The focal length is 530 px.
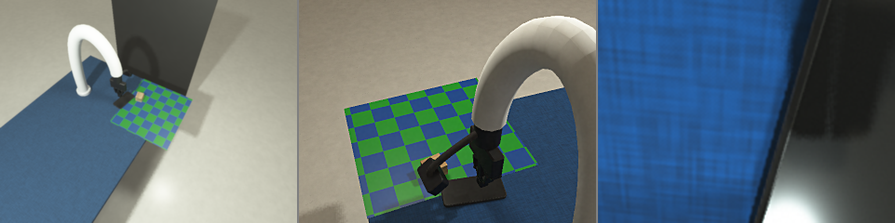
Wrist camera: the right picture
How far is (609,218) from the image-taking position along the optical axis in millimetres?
174

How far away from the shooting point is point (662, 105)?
0.496 ft

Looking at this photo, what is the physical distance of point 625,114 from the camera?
0.504 ft

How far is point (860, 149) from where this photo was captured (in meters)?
0.142

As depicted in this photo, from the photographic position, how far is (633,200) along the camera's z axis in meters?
0.169

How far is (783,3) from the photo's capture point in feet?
0.438

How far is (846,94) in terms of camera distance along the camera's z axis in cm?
13.5

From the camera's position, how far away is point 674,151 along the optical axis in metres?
0.159
